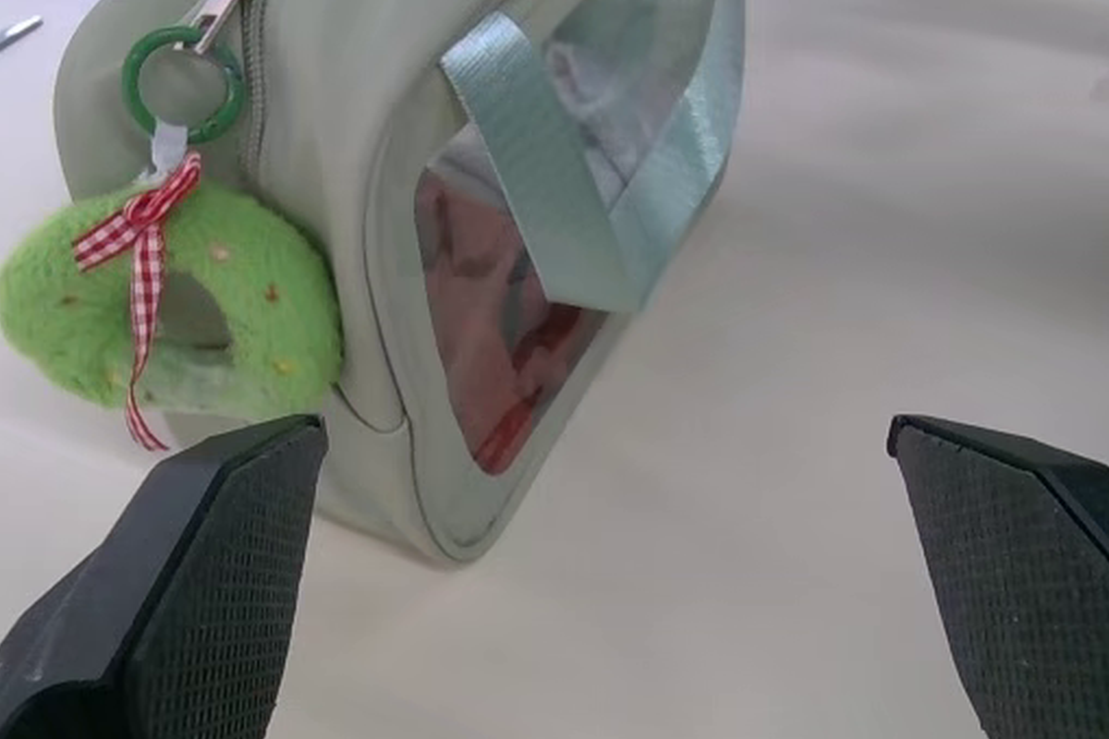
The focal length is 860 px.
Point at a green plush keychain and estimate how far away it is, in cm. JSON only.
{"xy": [166, 293], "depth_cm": 17.9}
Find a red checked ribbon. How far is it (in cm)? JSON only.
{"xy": [136, 227], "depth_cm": 16.4}
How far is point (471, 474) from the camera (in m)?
0.241
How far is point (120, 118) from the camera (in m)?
0.169
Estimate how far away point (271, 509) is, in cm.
8.5
